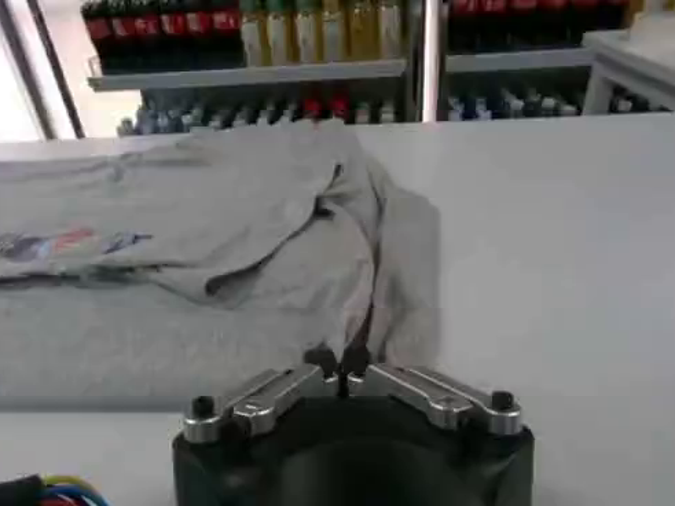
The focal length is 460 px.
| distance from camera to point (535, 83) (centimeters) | 123 |
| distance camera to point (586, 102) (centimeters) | 107 |
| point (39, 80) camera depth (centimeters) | 196 |
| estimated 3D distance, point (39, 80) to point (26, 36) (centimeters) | 17 |
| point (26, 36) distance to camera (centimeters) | 187 |
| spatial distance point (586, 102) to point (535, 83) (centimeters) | 20 |
